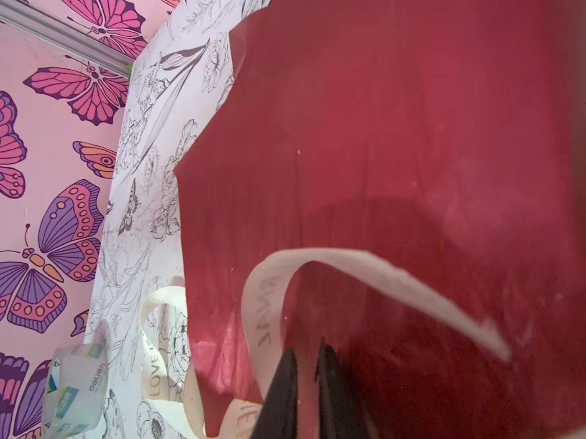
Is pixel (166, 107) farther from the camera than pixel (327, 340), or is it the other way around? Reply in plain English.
Pixel (166, 107) is the farther one.
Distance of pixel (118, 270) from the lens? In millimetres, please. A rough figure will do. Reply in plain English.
437 mm.
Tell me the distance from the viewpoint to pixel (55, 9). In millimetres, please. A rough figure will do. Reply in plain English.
Looks like 514 mm.
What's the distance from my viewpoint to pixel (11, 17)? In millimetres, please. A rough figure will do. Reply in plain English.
That's 506 mm.
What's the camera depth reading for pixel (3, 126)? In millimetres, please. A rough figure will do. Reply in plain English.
Depth: 504 mm.
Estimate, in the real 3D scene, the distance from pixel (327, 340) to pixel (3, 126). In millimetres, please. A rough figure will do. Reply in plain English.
roughly 678 mm
